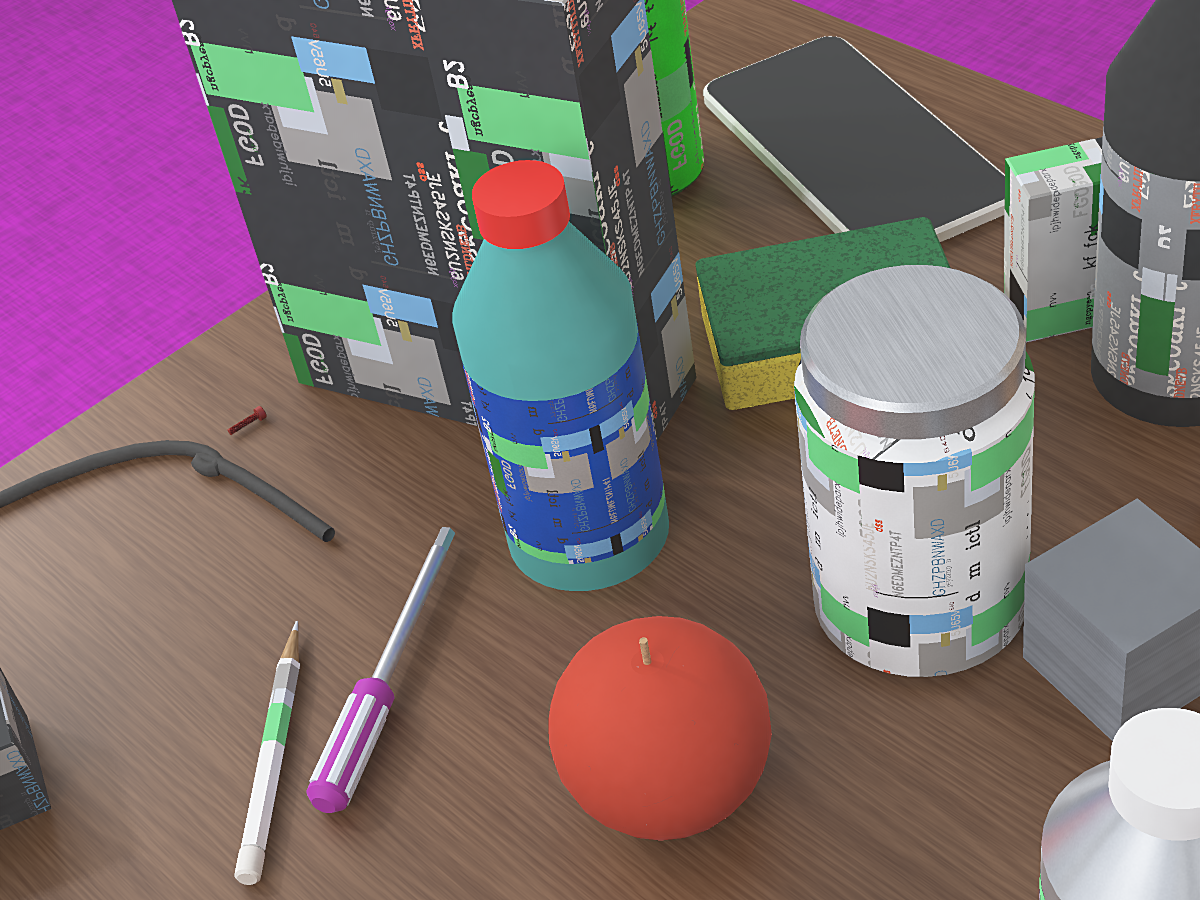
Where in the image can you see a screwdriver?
[370, 701]

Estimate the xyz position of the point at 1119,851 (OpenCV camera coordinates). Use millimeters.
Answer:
(127, 98, 471)

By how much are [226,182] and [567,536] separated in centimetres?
149.5

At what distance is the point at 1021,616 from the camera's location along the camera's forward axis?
0.653 metres

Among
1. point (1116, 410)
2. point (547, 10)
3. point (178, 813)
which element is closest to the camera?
point (547, 10)

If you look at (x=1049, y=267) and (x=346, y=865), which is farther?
(x=1049, y=267)

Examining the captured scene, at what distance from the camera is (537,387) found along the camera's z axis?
2.080 ft

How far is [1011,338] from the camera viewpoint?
1.905 feet

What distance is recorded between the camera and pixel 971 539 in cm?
60.3

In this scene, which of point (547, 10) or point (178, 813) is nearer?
point (547, 10)

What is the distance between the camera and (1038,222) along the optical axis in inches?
28.55

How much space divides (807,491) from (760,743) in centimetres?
8.5

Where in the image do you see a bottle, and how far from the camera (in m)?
(558, 388), 0.635 m

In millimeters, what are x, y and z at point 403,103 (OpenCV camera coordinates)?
(-68, -120, 666)

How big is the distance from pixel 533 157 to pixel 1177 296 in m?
0.233

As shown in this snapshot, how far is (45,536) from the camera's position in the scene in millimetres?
765

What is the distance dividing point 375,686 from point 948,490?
0.698 ft

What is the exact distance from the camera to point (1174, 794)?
0.455 m

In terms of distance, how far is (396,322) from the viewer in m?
0.752
